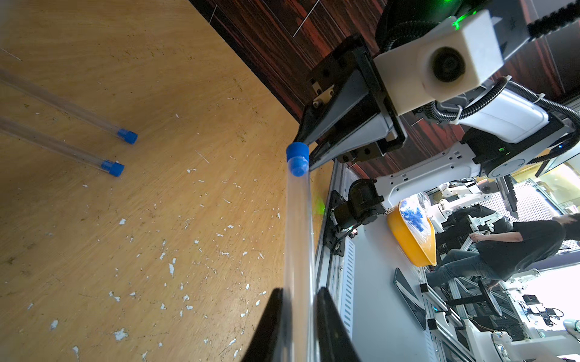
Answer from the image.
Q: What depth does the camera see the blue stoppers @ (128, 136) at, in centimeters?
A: 29.6 cm
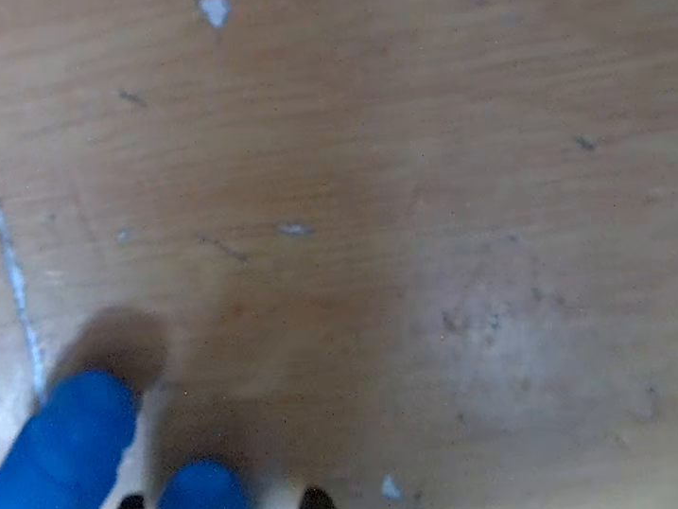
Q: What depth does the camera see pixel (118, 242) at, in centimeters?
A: 8.3 cm
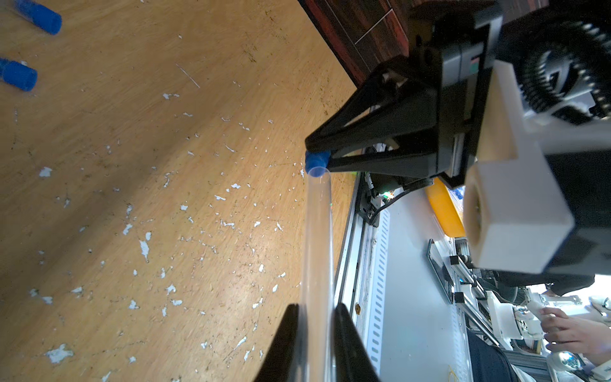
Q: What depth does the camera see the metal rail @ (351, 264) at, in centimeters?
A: 37.1 cm
